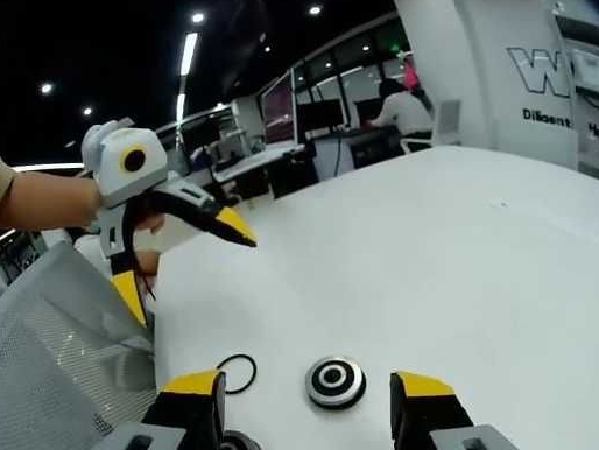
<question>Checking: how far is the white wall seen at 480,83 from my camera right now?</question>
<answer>It's about 142.1 cm away.</answer>
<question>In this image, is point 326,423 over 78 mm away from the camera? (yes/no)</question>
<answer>yes</answer>
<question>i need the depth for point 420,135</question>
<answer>Around 173.5 cm.</answer>
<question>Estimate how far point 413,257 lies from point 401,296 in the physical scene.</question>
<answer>I'd say 7.5 cm.</answer>
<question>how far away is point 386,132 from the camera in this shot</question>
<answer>The camera is 191.9 cm from point 386,132.</answer>
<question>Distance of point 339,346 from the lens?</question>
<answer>I'd say 19.3 cm.</answer>
